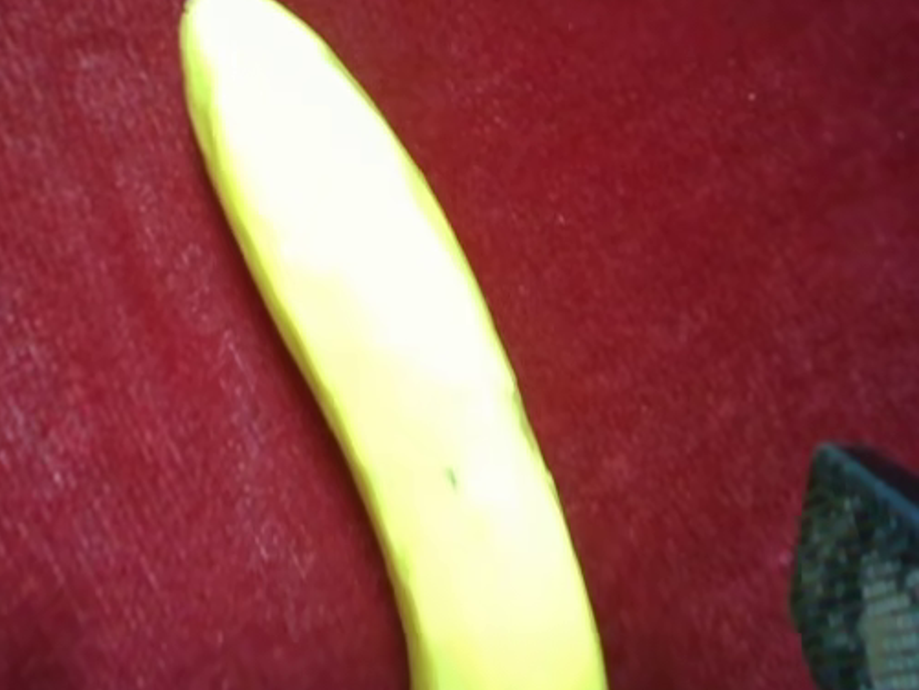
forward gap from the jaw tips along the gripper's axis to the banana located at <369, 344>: 0.055 m
